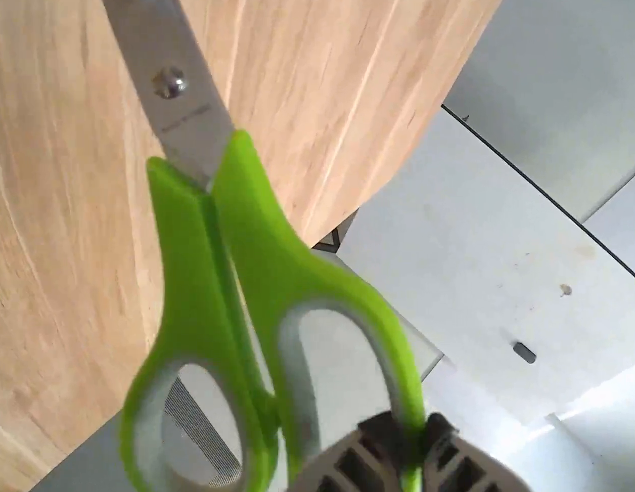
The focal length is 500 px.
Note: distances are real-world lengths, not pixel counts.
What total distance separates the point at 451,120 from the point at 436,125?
7.5cm

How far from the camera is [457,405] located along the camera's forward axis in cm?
269.7

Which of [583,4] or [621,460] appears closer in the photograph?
[583,4]

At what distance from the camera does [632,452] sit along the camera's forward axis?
2.477 metres

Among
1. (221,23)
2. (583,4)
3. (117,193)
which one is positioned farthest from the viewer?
(583,4)

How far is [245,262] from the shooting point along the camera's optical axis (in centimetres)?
10.8

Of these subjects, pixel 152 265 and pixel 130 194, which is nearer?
pixel 130 194

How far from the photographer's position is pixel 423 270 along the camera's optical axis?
2522 millimetres

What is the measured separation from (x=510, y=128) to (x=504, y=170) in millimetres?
278

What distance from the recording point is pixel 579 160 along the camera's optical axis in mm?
1954

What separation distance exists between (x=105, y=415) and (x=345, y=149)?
474 mm

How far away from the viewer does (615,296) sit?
72.59 inches

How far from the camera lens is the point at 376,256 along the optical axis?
8.919 ft

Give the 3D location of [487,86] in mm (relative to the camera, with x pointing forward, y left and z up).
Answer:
(2083, -717, 710)

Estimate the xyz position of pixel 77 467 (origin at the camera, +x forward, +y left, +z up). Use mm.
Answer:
(783, 401, -353)

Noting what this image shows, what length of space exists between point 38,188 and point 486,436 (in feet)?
9.225

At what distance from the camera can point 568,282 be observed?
1.975 meters

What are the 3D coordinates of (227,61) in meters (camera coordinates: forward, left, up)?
(0.358, 0.064, 0.129)

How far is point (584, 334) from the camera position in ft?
6.650

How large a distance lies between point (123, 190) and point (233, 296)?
291 mm

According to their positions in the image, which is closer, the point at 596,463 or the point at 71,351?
the point at 71,351

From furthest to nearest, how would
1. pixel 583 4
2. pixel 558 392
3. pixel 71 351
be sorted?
pixel 558 392 > pixel 583 4 > pixel 71 351

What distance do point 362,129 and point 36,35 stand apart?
455mm
